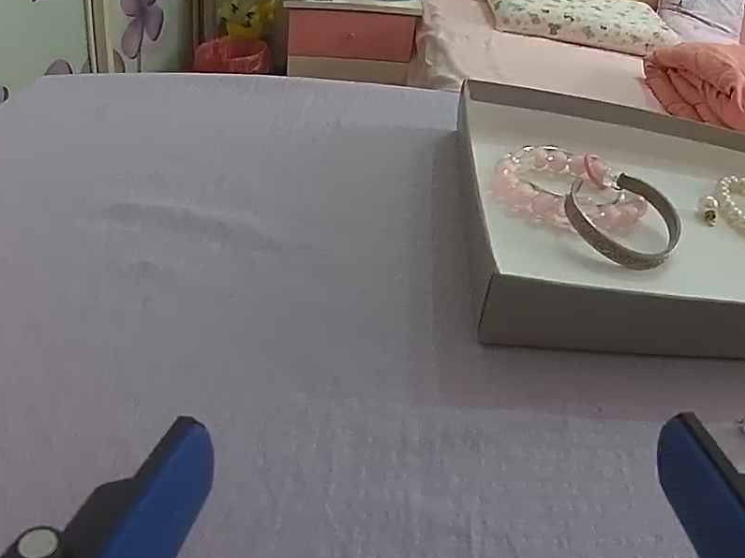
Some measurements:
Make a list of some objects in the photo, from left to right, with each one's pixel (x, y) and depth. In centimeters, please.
- ring: [611, 249]; 27.3 cm
- pink beaded bracelet: [611, 208]; 30.0 cm

